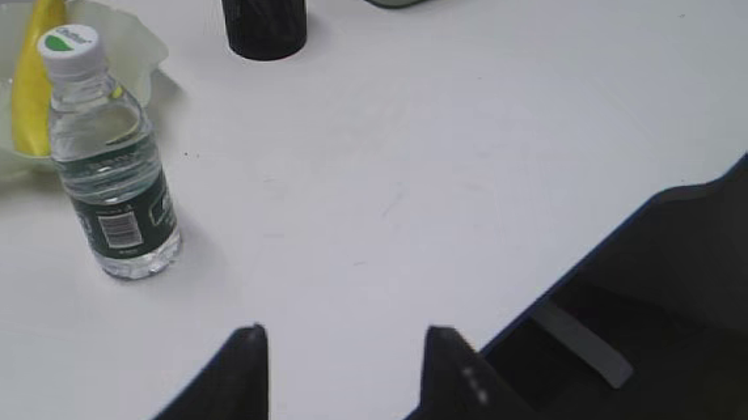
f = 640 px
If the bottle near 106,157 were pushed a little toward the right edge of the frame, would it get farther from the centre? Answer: no
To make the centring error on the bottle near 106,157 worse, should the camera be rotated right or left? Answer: right
